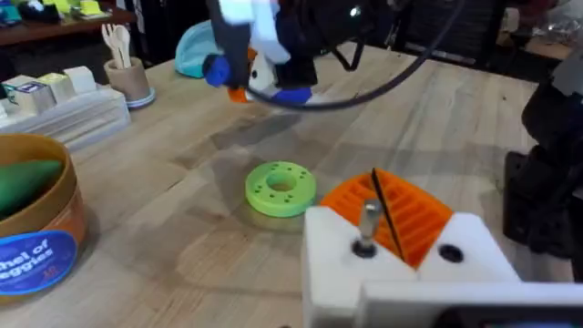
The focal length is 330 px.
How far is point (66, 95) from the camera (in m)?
0.473
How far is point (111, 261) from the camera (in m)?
0.328
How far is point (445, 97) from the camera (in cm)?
69.3
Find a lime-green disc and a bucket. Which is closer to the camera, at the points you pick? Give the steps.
Lime-green disc: pixel (280, 183), depth ~ 43.1 cm
Bucket: pixel (43, 230), depth ~ 26.3 cm
Comparison: 26.3 < 43.1
Closer: bucket
